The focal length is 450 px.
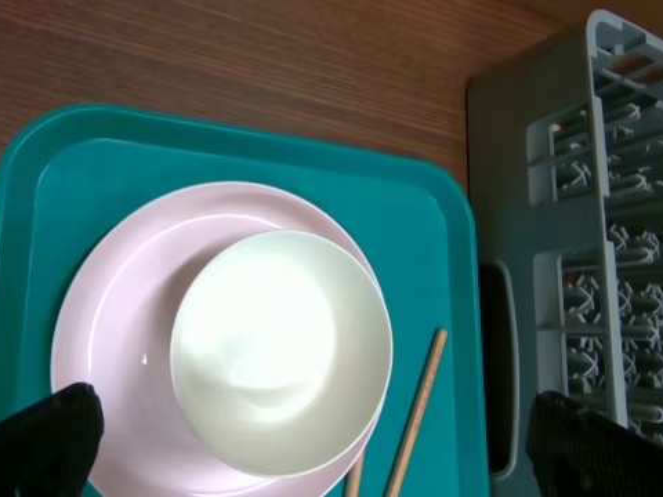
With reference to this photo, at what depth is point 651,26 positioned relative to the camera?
0.542m

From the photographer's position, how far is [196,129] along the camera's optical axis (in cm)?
25.3

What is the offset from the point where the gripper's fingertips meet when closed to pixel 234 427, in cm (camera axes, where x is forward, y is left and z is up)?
(14.2, 4.8, -6.1)

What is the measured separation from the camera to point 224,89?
0.923 ft

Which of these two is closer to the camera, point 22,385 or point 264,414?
point 22,385

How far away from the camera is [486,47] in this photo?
409 mm

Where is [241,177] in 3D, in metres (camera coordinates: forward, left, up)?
(0.276, 0.056, 0.044)

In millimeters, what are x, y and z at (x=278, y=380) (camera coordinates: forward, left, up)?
(262, 32, -77)

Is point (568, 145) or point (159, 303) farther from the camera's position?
point (568, 145)

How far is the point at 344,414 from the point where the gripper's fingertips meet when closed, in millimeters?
165

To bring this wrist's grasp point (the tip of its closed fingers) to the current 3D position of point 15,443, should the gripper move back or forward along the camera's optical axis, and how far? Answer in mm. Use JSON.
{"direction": "back", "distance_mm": 27}

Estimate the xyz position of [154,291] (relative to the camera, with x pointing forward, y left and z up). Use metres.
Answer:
(0.237, 0.095, -0.023)

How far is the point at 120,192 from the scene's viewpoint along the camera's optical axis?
242 mm

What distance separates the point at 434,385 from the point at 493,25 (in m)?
0.327

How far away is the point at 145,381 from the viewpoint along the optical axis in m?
0.230

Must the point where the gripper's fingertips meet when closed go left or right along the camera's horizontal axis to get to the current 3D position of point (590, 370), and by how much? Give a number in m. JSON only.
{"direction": "right", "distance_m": 0.165}

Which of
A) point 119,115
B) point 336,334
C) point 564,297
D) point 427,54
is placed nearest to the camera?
point 119,115

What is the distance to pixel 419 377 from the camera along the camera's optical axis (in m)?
0.317

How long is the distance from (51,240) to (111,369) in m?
0.072

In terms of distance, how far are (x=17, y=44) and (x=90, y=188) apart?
0.276 ft

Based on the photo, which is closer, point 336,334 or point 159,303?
point 159,303

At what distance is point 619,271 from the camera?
0.422m

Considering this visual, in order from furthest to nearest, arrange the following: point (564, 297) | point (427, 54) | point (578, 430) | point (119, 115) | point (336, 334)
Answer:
point (427, 54), point (564, 297), point (336, 334), point (119, 115), point (578, 430)

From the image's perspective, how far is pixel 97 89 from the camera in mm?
245

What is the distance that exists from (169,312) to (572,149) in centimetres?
27.5

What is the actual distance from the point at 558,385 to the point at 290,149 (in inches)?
9.09

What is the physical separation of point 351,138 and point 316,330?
139 millimetres
